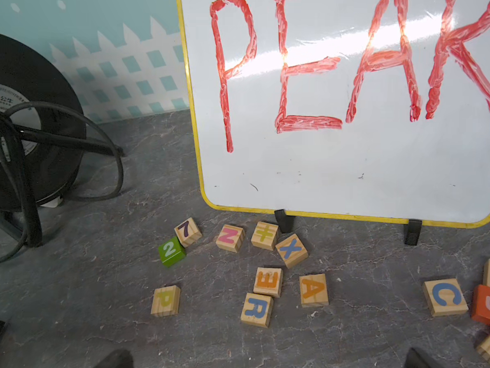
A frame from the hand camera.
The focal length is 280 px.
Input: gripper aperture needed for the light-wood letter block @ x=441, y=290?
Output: ~1.3 inches.
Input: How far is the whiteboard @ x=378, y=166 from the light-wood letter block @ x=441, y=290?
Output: ~5.3 inches.
